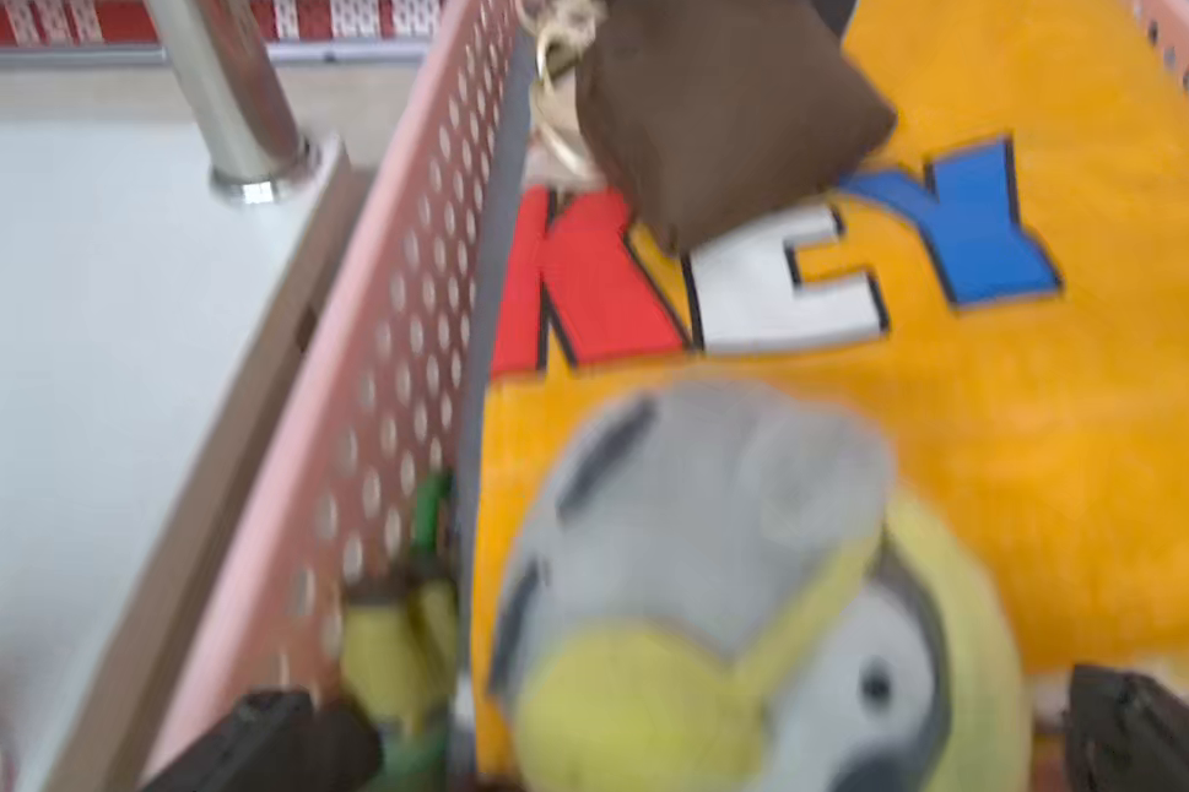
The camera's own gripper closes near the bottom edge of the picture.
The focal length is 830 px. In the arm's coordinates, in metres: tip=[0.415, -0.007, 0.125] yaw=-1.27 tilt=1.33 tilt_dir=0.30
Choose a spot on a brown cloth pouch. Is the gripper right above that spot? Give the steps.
Brown cloth pouch: pixel (717, 90)
Going straight down, the gripper lands at: (691, 765)
Error right in the image ≈ 0.005 m
Error up in the image ≈ 0.151 m
Image right, in the arm's axes = (cos(yaw), sin(yaw)) = (cos(-1.27), sin(-1.27)) = (0.296, -0.955)
Image up, in the arm's axes = (-sin(yaw), cos(yaw)) = (0.955, 0.296)
Move = error right × image right + error up × image up = 0.005 × (0.296, -0.955) + 0.151 × (0.955, 0.296) = (0.146, 0.040) m
Target = tip + move = (0.415, -0.007) + (0.146, 0.040) = (0.561, 0.033) m
Distance to move = √(0.146² + 0.040²) = 0.151 m
Lined up (within 0.02 m)? 0.151 ≥ 0.02, so no
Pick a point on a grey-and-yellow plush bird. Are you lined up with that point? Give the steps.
Grey-and-yellow plush bird: pixel (781, 654)
Going straight down, the gripper lands at: (691, 765)
Error right in the image ≈ 0.011 m
Error up in the image ≈ 0.010 m
Image right, in the arm's axes = (cos(yaw), sin(yaw)) = (cos(-1.27), sin(-1.27)) = (0.296, -0.955)
Image up, in the arm's axes = (-sin(yaw), cos(yaw)) = (0.955, 0.296)
Move = error right × image right + error up × image up = 0.011 × (0.296, -0.955) + 0.010 × (0.955, 0.296) = (0.013, -0.008) m
Target = tip + move = (0.415, -0.007) + (0.013, -0.008) = (0.428, -0.015) m
Distance to move = √(0.013² + (-0.008)²) = 0.015 m
Lined up (within 0.02 m)? 0.015 < 0.02, so yes
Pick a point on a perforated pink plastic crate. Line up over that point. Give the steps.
Perforated pink plastic crate: pixel (395, 269)
Going straight down, the gripper lands at: (691, 765)
Error right in the image ≈ -0.075 m
Error up in the image ≈ 0.120 m
Image right, in the arm's axes = (cos(yaw), sin(yaw)) = (cos(-1.27), sin(-1.27)) = (0.296, -0.955)
Image up, in the arm's axes = (-sin(yaw), cos(yaw)) = (0.955, 0.296)
Move = error right × image right + error up × image up = -0.075 × (0.296, -0.955) + 0.120 × (0.955, 0.296) = (0.092, 0.107) m
Target = tip + move = (0.415, -0.007) + (0.092, 0.107) = (0.507, 0.100) m
Distance to move = √(0.092² + 0.107²) = 0.141 m
Lined up before moving (within 0.02 m)? 0.141 ≥ 0.02, so no
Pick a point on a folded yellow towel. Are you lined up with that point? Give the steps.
Folded yellow towel: pixel (1097, 346)
Going straight down, the gripper lands at: (691, 765)
Error right in the image ≈ 0.089 m
Error up in the image ≈ 0.092 m
Image right, in the arm's axes = (cos(yaw), sin(yaw)) = (cos(-1.27), sin(-1.27)) = (0.296, -0.955)
Image up, in the arm's axes = (-sin(yaw), cos(yaw)) = (0.955, 0.296)
Move = error right × image right + error up × image up = 0.089 × (0.296, -0.955) + 0.092 × (0.955, 0.296) = (0.114, -0.058) m
Target = tip + move = (0.415, -0.007) + (0.114, -0.058) = (0.529, -0.065) m
Distance to move = √(0.114² + (-0.058)²) = 0.128 m
Lined up (within 0.02 m)? 0.128 ≥ 0.02, so no
